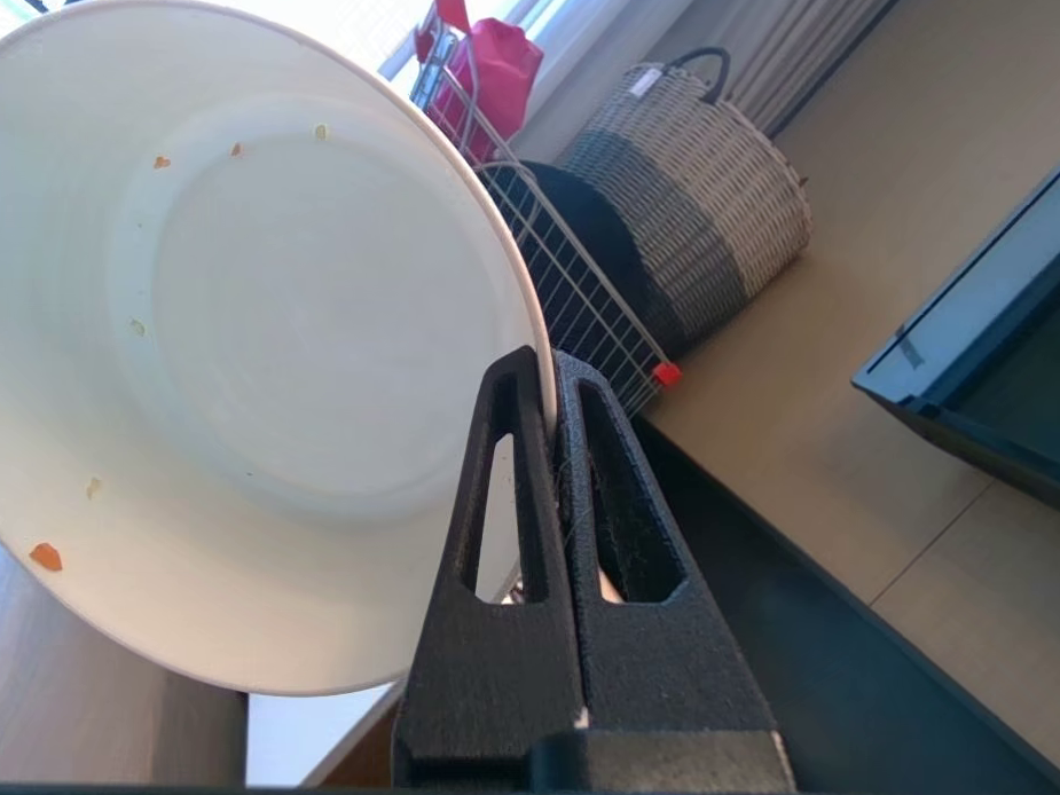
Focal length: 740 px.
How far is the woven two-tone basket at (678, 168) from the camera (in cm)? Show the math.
Real size ≈ 39.3 cm
Edge pixels: (625, 74), (751, 297)
Size in pixels = √((751 − 625)² + (297 − 74)²) = 256 px
Depth = focal length × real size / size in pixels = 740 × 39.3 / 256 = 113.6 cm
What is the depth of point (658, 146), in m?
1.065
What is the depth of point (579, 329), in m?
1.062
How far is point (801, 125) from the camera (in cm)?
127.7
